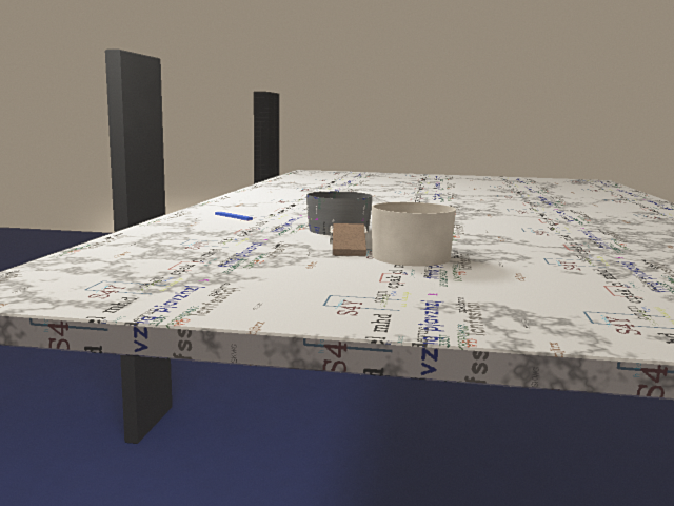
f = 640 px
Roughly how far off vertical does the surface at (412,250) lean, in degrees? 3
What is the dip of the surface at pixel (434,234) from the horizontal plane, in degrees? 87
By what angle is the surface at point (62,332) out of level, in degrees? 90
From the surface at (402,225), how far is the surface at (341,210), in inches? 7.9
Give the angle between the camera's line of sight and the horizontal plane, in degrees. 12
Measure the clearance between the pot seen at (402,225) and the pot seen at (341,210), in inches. 4.2
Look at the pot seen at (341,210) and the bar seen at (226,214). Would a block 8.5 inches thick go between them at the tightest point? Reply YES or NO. NO
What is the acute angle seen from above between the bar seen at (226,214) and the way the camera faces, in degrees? 48
